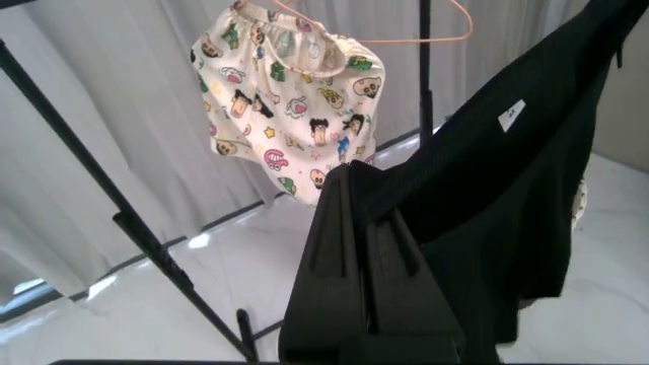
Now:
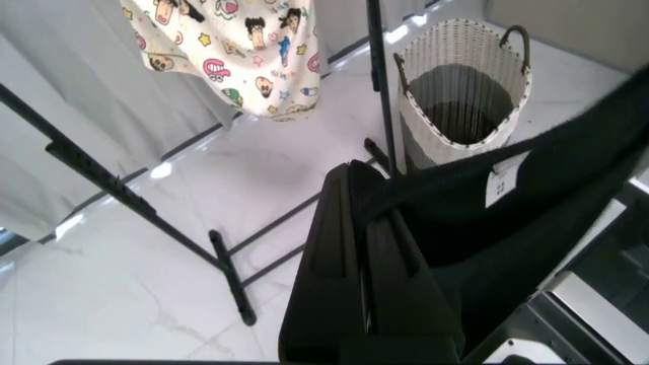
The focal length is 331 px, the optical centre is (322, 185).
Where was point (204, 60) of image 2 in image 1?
[266, 150]
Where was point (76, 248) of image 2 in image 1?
[104, 311]
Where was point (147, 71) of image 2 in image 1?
[206, 149]
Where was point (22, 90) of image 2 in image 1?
[98, 157]
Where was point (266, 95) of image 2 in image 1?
[318, 187]
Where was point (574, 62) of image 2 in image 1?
[625, 172]
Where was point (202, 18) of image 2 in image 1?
[271, 115]
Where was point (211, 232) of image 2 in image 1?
[239, 311]
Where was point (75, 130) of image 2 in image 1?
[132, 195]
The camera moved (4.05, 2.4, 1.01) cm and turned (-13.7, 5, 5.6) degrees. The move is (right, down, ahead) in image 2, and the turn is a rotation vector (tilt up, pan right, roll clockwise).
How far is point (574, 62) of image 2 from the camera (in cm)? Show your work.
Match in image 1: (625, 172)
Lens distortion: small
With the camera's turn undone = (625, 172) rotated by (13.7, -5, -5.6) degrees = (582, 66)
Disparity in x = 582 - 574 = 8 px, too small to triangulate
Depth by eye: about 142.7 cm
